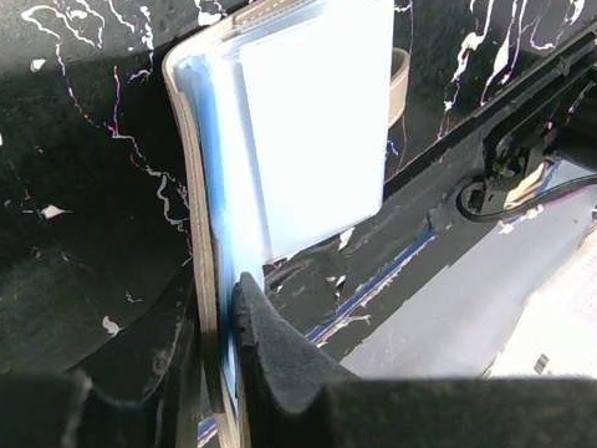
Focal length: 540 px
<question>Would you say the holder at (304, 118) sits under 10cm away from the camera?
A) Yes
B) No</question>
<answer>B) No</answer>
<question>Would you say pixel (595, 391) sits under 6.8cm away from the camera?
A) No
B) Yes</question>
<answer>B) Yes</answer>
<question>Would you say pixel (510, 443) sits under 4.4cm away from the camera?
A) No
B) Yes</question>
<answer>B) Yes</answer>
